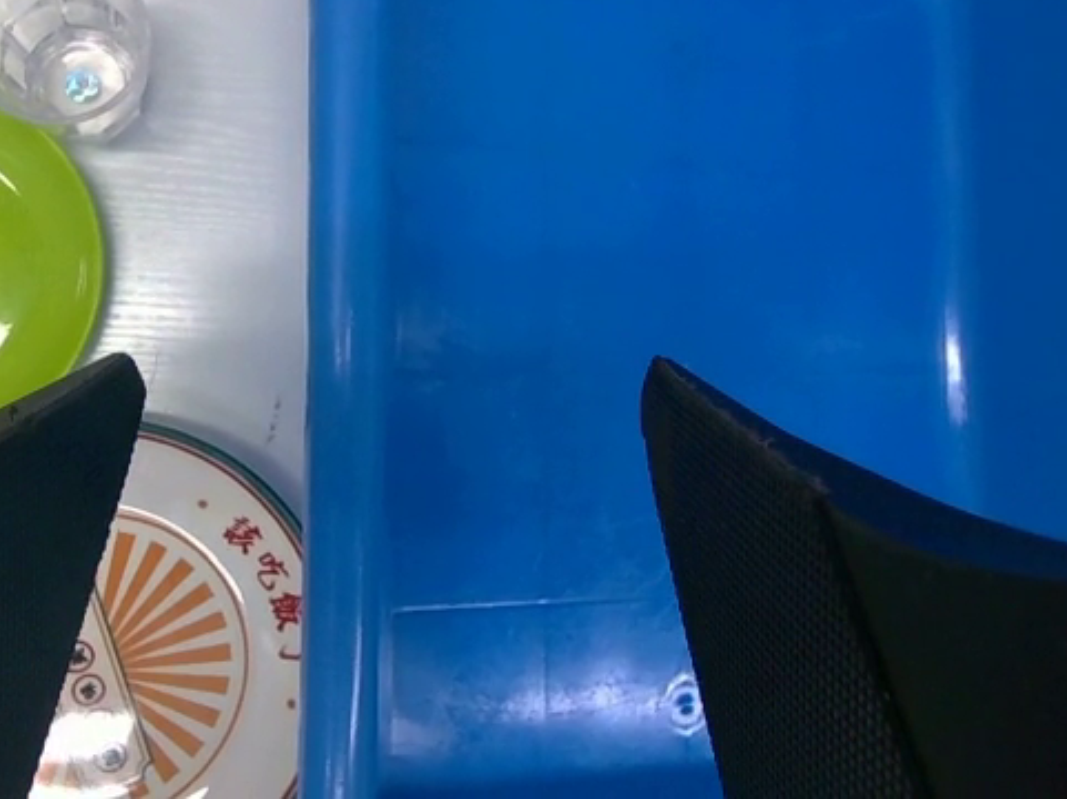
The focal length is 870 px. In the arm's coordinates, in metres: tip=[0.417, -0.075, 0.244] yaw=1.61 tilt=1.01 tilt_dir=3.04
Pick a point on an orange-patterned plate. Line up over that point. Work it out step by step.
Orange-patterned plate: pixel (178, 709)
Spot straight below the gripper: (326, 372)
Offset right in the picture ≈ -0.041 m
Offset up in the picture ≈ -0.136 m
Picture right, in the arm's axes = (cos(yaw), sin(yaw)) = (cos(1.61), sin(1.61)) = (-0.039, 0.999)
Picture up, in the arm's axes = (-sin(yaw), cos(yaw)) = (-0.999, -0.039)
Move = offset right × picture right + offset up × picture up = -0.041 × (-0.039, 0.999) + (-0.136) × (-0.999, -0.039) = (0.137, -0.036) m
Target = tip + move = (0.417, -0.075) + (0.137, -0.036) = (0.554, -0.111) m
Distance to move = √(0.137² + (-0.036)²) = 0.142 m
Lined up to begin with (within 0.02 m)? 0.142 ≥ 0.02, so no
